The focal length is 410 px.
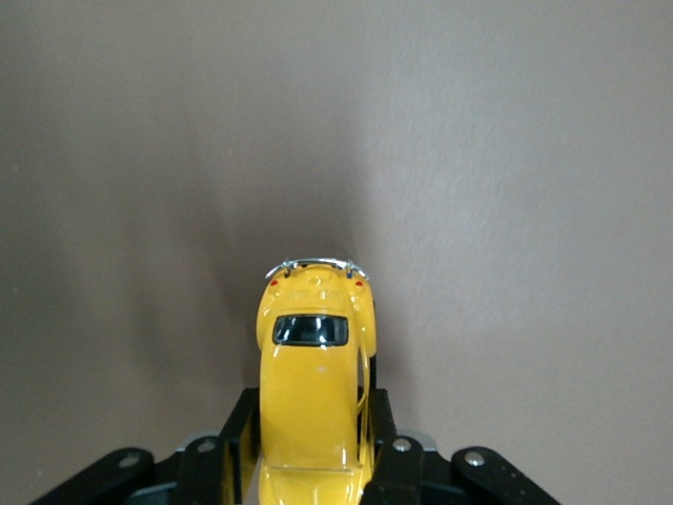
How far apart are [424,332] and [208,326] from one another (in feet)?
0.319

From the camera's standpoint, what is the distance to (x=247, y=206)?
0.578ft

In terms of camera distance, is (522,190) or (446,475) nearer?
(446,475)

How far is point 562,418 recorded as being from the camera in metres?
0.188

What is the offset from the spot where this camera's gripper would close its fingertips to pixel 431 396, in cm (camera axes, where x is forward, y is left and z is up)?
(2.3, -5.3, -0.2)

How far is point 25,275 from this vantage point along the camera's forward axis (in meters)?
0.183

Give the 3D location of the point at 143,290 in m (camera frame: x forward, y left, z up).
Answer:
(0.183, 0.088, -0.015)

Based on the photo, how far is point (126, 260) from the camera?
181 millimetres

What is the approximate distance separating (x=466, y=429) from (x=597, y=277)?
0.091 m

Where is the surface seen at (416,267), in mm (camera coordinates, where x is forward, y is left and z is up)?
(179, -34, -5)

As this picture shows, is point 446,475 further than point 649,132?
No

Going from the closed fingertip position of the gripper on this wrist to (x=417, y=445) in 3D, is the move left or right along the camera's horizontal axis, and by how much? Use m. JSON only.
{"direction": "right", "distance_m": 0.033}

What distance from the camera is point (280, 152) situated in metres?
0.172

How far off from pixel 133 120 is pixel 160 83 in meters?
0.020

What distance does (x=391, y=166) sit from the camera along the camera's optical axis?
6.80 inches

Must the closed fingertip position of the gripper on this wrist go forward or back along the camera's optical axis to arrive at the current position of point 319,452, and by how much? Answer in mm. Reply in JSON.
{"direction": "back", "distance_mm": 28}

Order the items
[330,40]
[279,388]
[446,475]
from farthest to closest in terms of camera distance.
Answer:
[330,40] → [279,388] → [446,475]

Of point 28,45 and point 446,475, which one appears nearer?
point 446,475

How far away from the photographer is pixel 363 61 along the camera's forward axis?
6.56 inches

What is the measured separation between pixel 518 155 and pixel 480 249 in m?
0.043

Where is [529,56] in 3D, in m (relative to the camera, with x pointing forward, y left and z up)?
(0.165, -0.078, 0.082)

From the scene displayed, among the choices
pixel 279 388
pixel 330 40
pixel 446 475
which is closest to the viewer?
pixel 446 475

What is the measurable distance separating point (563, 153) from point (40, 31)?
0.224 metres

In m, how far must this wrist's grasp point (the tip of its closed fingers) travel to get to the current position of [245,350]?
0.043

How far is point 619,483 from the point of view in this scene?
0.192 metres

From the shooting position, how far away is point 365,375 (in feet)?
0.481

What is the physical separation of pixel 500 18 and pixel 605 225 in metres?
0.097
